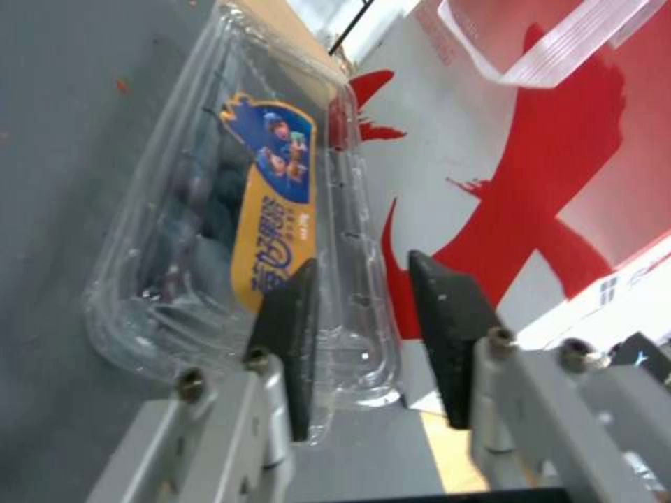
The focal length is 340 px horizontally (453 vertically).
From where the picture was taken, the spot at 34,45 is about 14.7cm away.
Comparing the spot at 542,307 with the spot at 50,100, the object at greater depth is the spot at 542,307.
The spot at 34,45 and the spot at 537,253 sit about 29.0cm from each other.
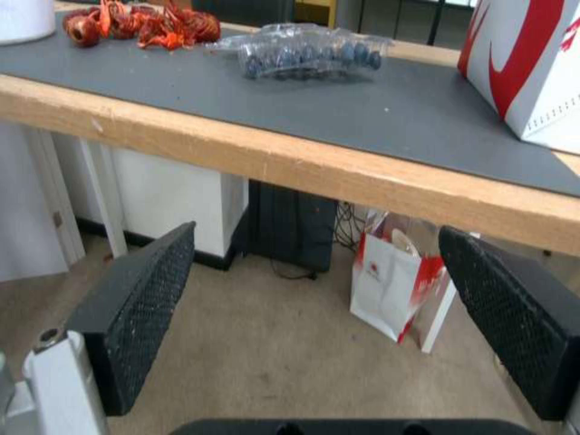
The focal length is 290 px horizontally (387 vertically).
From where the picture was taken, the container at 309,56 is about 36.6cm away.
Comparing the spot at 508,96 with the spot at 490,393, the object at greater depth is the spot at 490,393.
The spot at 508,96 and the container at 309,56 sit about 23.2cm from each other.
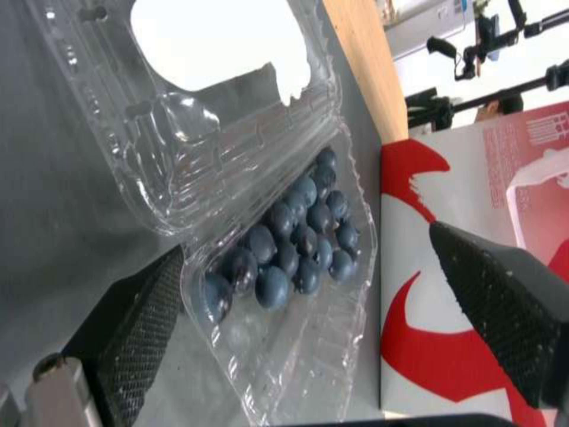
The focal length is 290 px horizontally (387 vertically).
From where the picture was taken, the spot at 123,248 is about 11.6cm away.
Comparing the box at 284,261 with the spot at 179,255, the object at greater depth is the box at 284,261.
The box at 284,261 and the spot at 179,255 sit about 7.5cm from each other.
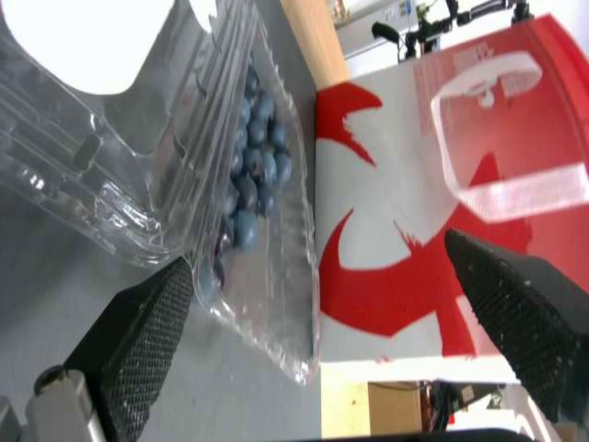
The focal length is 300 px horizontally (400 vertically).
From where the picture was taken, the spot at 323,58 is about 52.9cm away.
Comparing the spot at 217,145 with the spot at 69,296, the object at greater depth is the spot at 217,145.
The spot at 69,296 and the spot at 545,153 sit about 35.2cm from each other.
